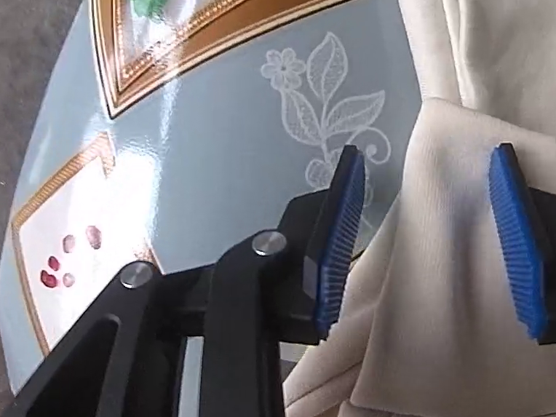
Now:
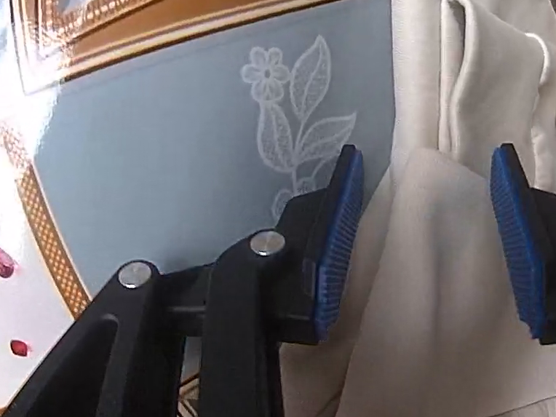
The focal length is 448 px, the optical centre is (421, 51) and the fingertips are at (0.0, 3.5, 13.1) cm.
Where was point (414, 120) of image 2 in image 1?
[432, 82]
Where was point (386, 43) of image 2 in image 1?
[401, 27]
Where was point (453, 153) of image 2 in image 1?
[473, 107]
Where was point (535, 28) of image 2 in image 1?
out of view
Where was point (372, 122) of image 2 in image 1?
[401, 96]
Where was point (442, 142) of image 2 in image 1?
[463, 97]
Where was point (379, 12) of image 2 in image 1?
[388, 3]
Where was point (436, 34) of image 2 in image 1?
[438, 6]
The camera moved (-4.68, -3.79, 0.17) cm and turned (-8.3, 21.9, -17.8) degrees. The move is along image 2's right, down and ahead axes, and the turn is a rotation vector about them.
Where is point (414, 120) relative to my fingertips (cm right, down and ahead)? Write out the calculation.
Same point in image 1: (432, 82)
Lens distortion: small
With the camera's turn undone = (432, 82) rotated by (8.3, -21.9, 17.8) degrees = (256, -9)
Shift in x = 256 - 414 = -158 px
Pixels from centre = 256 - 421 = -165 px
Depth = (focal length × move right - pixels from centre × move ahead) / shift = (448 × (-4.68) - (-165) × 0.17) / (-158) = (-2096.64 - (-28.05)) / (-158) = -2068.59 / (-158) = 13.1 cm
Right of the camera = (x - centre x) × depth / focal length = (414 - 421) × 13.1 / 448 = -0.2 cm
Down from the camera = (y - centre y) × depth / focal length = (120 - 51) × 13.1 / 448 = 2.0 cm
From the fingertips = (right, down, depth) - fingertips = (-0.2, 2.0, 13.1) - (0.0, 3.5, 13.1) = (-0.2, -1.5, 0.0) cm
Would the fingertips close on that exact spot? maybe
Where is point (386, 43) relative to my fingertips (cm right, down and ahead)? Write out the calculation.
Same point in image 1: (401, 27)
Lens distortion: small
With the camera's turn undone = (401, 27) rotated by (8.3, -21.9, 17.8) degrees = (238, -79)
Shift in x = 238 - 386 = -148 px
Pixels from centre = 238 - 421 = -183 px
Depth = (focal length × move right - pixels from centre × move ahead) / shift = (448 × (-4.68) - (-183) × 0.17) / (-148) = (-2096.64 - (-31.11)) / (-148) = -2065.53 / (-148) = 14.0 cm
Right of the camera = (x - centre x) × depth / focal length = (386 - 421) × 14.0 / 448 = -1.1 cm
Down from the camera = (y - centre y) × depth / focal length = (43 - 51) × 14.0 / 448 = -0.2 cm
From the fingertips = (right, down, depth) - fingertips = (-1.1, -0.2, 14.0) - (0.0, 3.5, 13.1) = (-1.1, -3.7, 0.9) cm
Would the fingertips close on that exact spot? no
